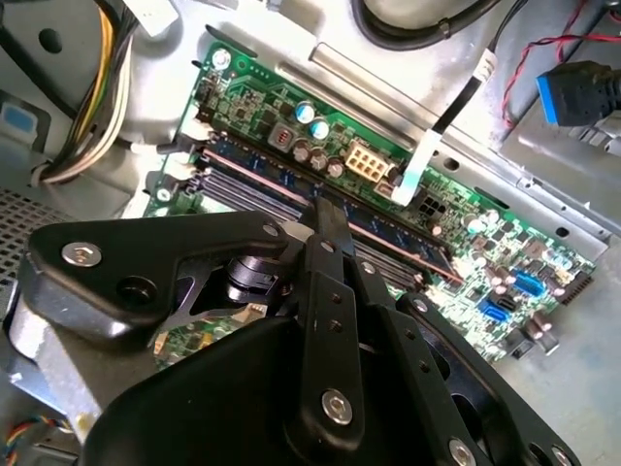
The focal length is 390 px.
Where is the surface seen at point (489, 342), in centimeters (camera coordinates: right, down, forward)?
(11.8, 7.2, 25.0)

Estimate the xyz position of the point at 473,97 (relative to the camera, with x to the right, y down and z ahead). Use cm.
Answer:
(8.2, -6.8, 19.1)

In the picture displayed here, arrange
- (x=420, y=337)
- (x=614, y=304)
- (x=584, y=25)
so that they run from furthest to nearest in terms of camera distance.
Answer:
(x=614, y=304), (x=584, y=25), (x=420, y=337)

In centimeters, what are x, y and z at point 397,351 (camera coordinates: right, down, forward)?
(1.9, 2.6, 8.3)

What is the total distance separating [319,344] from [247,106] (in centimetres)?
13.3

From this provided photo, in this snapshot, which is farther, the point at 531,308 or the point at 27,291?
the point at 531,308

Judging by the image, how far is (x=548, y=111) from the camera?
0.157 metres

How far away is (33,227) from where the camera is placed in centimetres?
15.1

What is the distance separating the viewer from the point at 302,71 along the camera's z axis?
17.9 centimetres

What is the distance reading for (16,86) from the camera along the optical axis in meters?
0.178

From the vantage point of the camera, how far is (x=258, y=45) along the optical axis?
0.172m

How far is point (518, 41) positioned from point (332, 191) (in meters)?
0.111

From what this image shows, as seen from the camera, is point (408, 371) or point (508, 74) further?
point (508, 74)

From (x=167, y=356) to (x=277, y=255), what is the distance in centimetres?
17.3

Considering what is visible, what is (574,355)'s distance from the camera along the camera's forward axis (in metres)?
0.218

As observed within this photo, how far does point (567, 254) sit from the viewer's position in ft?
0.722

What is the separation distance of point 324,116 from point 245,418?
0.478 ft

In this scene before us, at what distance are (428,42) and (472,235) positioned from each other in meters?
0.103

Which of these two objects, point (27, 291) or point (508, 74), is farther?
point (508, 74)

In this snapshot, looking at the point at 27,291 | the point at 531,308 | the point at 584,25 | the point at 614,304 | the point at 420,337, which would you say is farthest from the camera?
the point at 531,308

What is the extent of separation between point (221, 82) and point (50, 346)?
0.137 metres

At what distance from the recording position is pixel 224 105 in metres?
0.176

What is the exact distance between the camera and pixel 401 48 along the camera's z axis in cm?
17.4
